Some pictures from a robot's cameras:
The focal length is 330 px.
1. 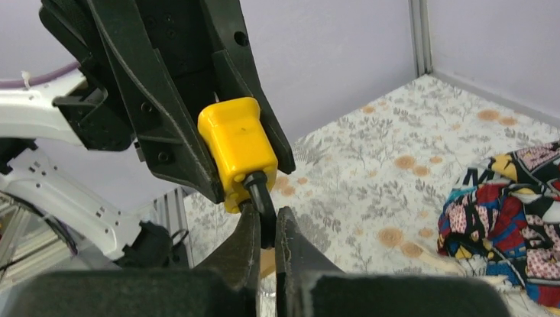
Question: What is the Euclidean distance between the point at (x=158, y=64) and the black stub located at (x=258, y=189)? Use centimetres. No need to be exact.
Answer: about 8 cm

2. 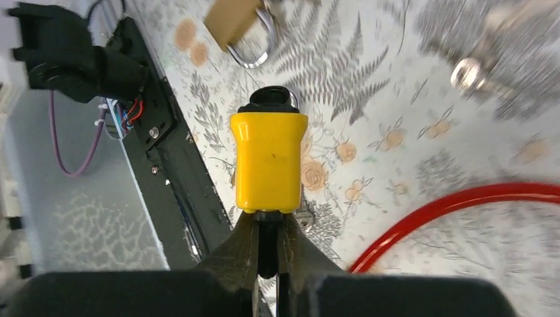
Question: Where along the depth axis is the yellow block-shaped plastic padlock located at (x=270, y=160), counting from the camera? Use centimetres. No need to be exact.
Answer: about 11 cm

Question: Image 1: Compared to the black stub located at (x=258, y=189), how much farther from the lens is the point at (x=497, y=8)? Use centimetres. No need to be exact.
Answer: about 51 cm

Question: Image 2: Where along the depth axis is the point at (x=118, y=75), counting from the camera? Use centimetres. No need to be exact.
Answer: about 41 cm

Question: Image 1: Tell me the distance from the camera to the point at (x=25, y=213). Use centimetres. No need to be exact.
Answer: about 105 cm

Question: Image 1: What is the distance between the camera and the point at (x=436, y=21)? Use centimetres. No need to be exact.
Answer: about 80 cm

